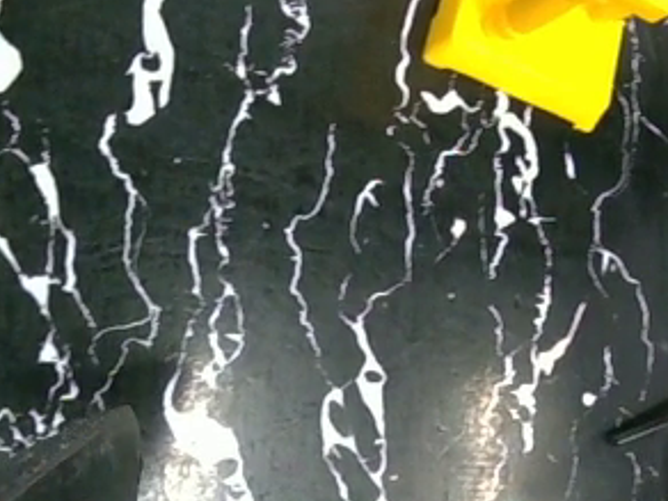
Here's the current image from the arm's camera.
How far does pixel (623,486) lie from the point of view of this shot in inches? -> around 14.1 inches
Depth to pixel (243,67), please. Use inches. -> around 12.3 inches
What's the range from the camera to pixel (390,449) in inches? -> around 12.6 inches
Is pixel (573,124) nearer the camera than pixel (30,145) is? Write 1 for yes and 0 for no. -> 0
Please tell me the depth of pixel (309,419) as seen from the camera. Use inches. -> around 12.2 inches
If I'm looking through this camera, how far away is pixel (163,403) in inches? -> around 11.5 inches
Tell me the distance between pixel (243,67) and pixel (30,145). Use inches. -> around 2.9 inches
Distance, pixel (390,449) to pixel (309,419) in inches? -> around 1.3 inches
